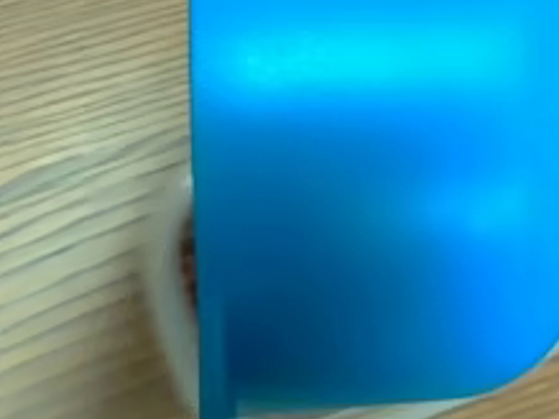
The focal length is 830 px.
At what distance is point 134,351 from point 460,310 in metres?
0.275

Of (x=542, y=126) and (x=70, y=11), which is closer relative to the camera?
(x=542, y=126)

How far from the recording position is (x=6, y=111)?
0.351 meters

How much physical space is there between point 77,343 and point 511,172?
0.937 ft

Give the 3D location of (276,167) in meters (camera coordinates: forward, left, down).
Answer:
(0.085, 0.000, -0.004)

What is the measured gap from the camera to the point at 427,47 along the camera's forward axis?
0.088 meters

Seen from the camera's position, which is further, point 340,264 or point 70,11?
point 70,11

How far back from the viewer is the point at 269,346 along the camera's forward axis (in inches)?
3.58

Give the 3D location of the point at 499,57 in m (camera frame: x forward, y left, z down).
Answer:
(0.089, -0.023, -0.016)

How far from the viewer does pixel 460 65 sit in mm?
88

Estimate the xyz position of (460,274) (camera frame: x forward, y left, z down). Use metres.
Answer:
(0.091, -0.020, 0.007)

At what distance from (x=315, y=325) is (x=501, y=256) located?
0.022m

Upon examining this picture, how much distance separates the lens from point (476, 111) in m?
0.088

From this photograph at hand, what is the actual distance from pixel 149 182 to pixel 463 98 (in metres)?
0.283

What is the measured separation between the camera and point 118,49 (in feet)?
1.198

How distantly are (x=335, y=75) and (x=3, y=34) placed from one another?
0.993 feet

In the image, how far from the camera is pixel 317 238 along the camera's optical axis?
0.087m

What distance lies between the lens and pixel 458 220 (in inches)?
3.52

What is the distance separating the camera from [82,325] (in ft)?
1.139
